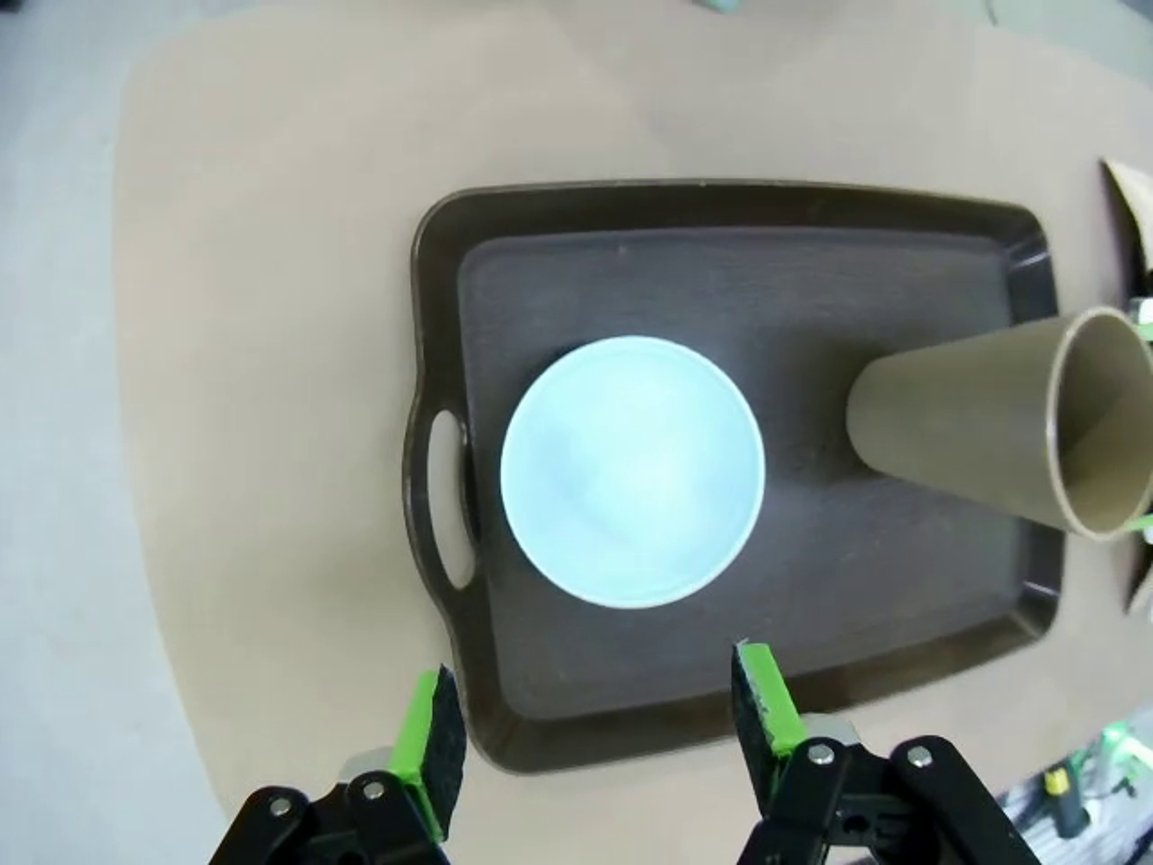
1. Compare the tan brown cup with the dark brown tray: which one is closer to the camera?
The tan brown cup.
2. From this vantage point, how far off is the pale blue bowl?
30.8 centimetres.
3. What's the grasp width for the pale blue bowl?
11.4 centimetres.
